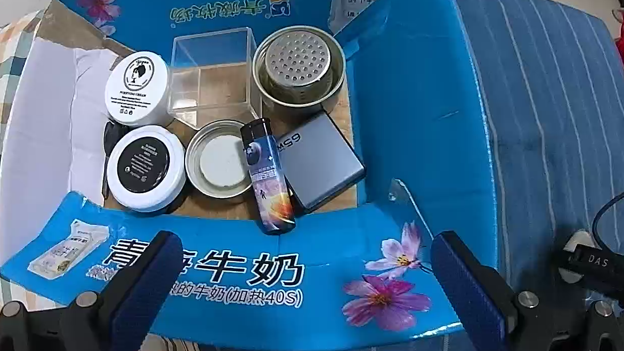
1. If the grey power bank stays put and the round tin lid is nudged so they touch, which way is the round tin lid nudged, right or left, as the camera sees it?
Right
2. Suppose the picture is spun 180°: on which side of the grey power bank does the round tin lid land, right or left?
Right
